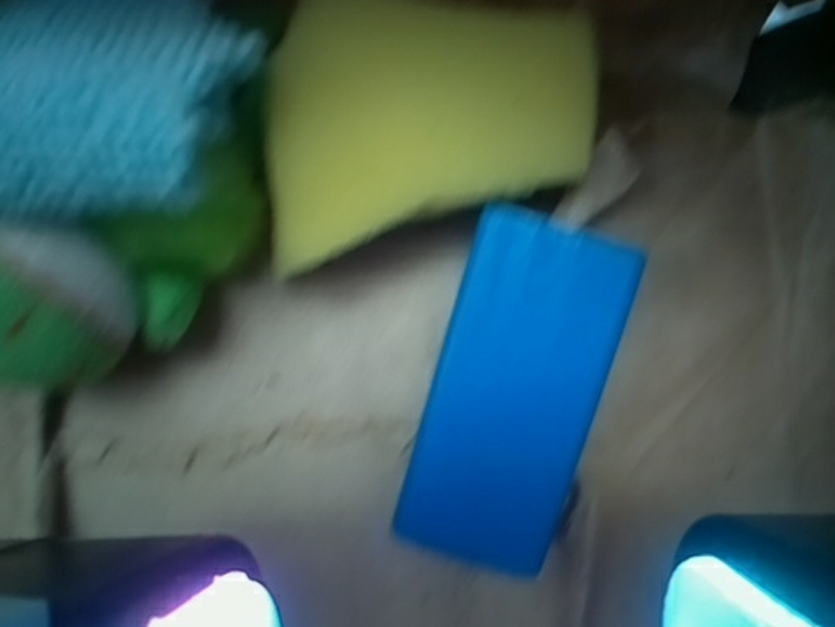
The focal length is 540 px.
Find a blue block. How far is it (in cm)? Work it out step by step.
Position in the image: (520, 389)
Edge pixels: (460, 559), (567, 229)
Size in the image = √((567 − 460)² + (559 − 229)²) = 347 px
True size ≈ 6.3 cm
Depth = focal length × true size / size in the image = 540 × 6.3 / 347 = 9.8 cm
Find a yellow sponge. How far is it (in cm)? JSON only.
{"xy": [427, 117], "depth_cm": 8.6}
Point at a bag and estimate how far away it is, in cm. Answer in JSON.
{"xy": [755, 355], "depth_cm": 11.7}
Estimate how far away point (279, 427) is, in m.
0.11
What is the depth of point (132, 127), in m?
0.06
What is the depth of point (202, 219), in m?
0.09
